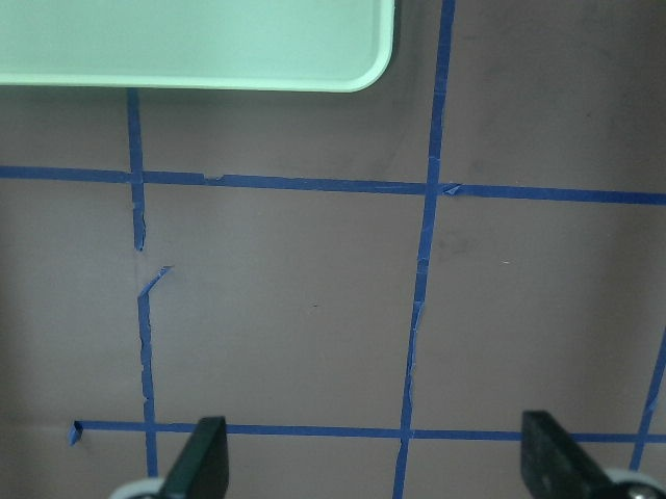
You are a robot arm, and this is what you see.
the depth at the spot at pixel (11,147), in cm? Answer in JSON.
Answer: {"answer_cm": 38.7}
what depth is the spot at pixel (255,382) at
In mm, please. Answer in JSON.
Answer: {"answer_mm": 451}
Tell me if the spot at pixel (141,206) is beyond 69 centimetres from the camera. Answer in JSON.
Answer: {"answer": false}
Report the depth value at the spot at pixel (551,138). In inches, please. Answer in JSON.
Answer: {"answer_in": 15.7}
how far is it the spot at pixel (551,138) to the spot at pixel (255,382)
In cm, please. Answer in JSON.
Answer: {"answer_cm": 33.6}
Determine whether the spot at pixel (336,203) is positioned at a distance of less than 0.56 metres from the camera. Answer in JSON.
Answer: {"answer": true}
